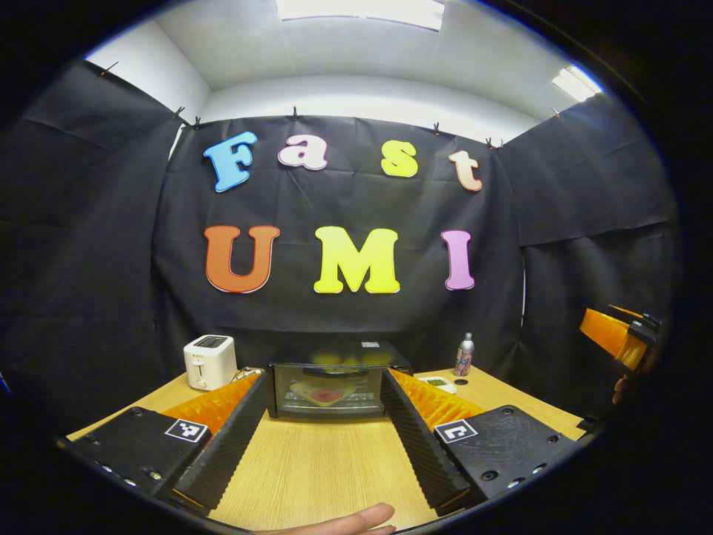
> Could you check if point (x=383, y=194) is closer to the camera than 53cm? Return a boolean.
False
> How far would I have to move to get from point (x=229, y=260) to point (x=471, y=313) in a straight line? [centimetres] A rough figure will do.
102
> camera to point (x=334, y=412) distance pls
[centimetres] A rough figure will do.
46
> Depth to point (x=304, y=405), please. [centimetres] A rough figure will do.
46
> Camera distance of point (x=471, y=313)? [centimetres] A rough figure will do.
92
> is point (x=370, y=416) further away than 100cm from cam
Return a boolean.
False
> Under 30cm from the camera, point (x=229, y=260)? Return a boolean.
False
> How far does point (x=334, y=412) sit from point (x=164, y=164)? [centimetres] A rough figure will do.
122
